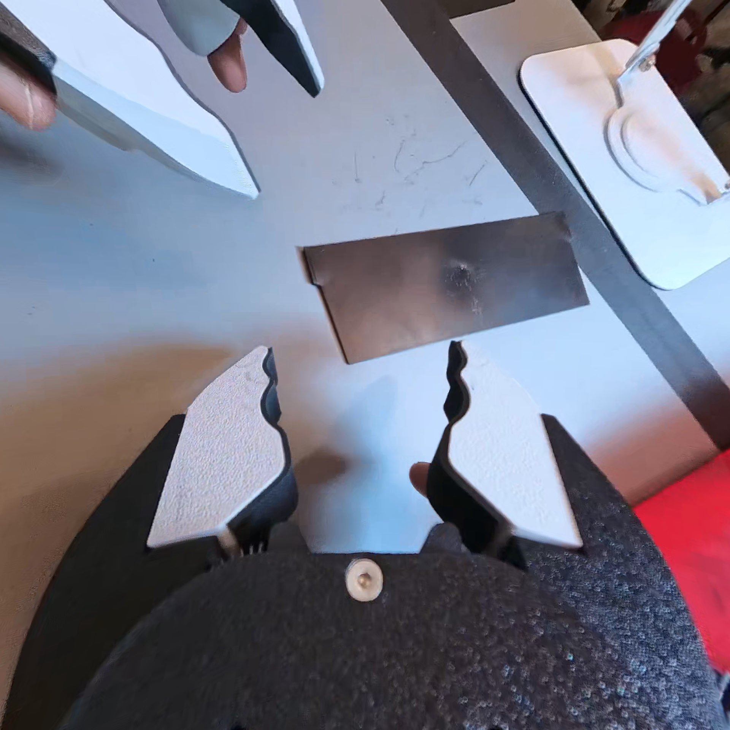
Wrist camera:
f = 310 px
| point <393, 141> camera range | 21.3 centimeters. |
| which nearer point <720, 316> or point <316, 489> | Point <316, 489>. |
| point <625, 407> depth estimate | 20.9 centimeters. |
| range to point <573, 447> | 7.7 centimeters. |
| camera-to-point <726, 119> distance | 162.4 centimeters. |
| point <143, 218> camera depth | 16.5 centimeters. |
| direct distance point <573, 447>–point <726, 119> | 276.1 centimeters. |
